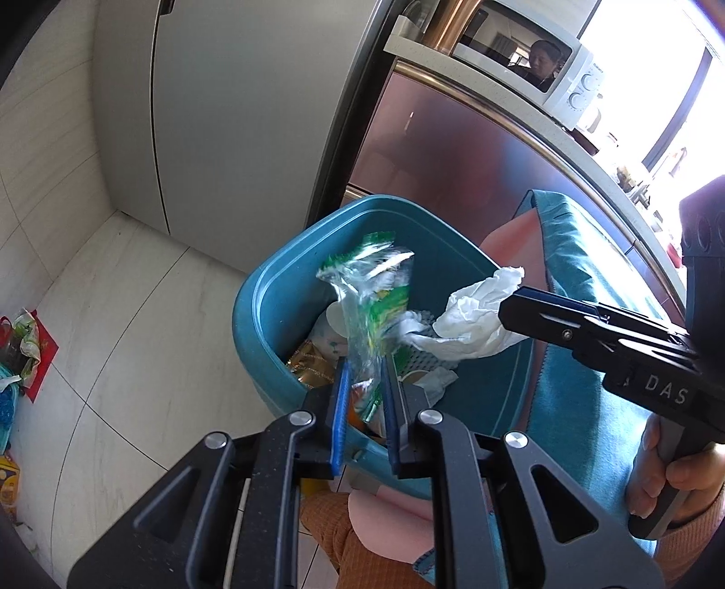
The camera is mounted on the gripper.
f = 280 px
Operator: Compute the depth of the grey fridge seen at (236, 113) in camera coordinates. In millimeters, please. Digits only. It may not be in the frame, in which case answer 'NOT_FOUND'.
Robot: 435
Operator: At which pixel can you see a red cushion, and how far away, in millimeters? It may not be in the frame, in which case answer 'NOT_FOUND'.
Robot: NOT_FOUND
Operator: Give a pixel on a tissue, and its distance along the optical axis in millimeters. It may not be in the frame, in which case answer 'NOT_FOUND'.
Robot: (476, 317), 142mm
